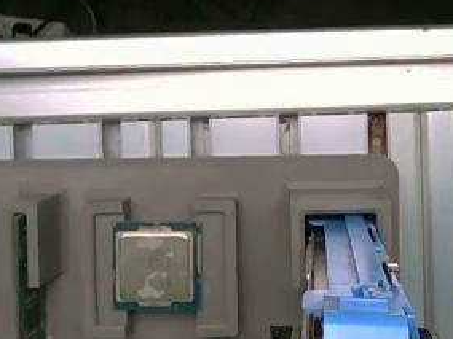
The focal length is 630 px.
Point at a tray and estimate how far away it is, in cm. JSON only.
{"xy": [243, 215], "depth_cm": 27.6}
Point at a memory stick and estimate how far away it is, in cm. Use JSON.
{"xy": [27, 323], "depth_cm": 25.7}
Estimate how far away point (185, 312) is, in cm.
27.6
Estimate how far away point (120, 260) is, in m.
0.264
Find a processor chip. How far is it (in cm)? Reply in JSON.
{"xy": [157, 268], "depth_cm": 26.4}
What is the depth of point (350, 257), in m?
0.193
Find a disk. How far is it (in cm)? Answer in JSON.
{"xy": [351, 255], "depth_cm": 19.5}
